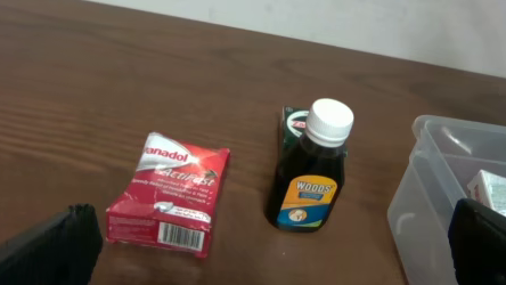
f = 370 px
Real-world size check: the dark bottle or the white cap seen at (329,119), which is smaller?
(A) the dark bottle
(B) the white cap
B
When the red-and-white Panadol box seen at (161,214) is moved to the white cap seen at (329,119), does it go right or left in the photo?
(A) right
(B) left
A
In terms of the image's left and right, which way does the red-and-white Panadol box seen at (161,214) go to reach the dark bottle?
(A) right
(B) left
A
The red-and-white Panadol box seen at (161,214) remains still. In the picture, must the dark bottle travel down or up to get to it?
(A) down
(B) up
A
